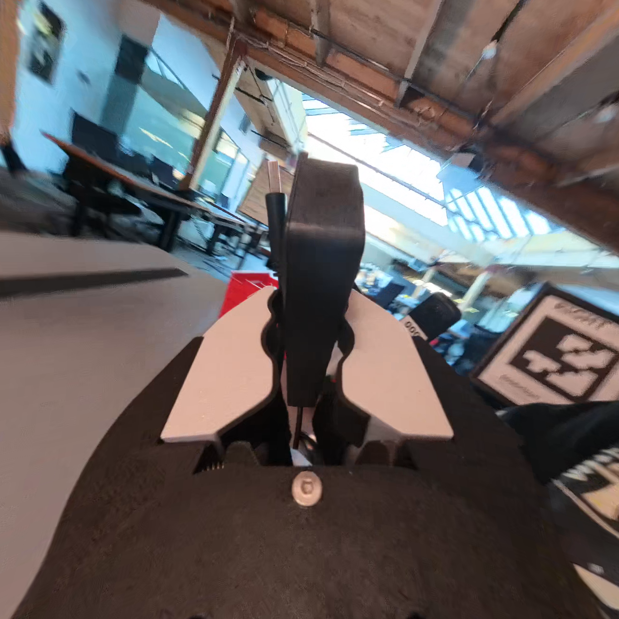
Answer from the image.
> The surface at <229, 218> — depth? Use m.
about 3.61 m
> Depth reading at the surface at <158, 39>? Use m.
about 3.97 m
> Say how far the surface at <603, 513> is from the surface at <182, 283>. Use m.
about 0.73 m
